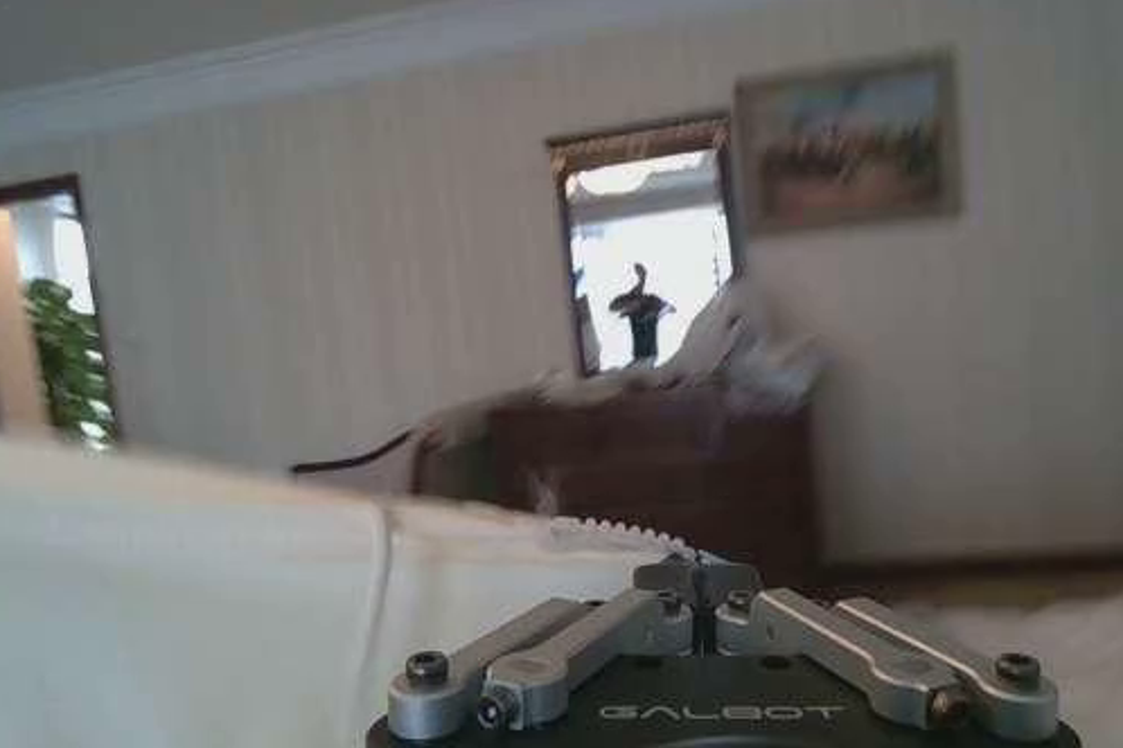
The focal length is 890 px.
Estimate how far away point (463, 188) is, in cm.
370.0
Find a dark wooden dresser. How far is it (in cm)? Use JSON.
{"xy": [706, 472], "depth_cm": 310.1}
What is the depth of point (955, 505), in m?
3.406
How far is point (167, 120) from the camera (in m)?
3.970
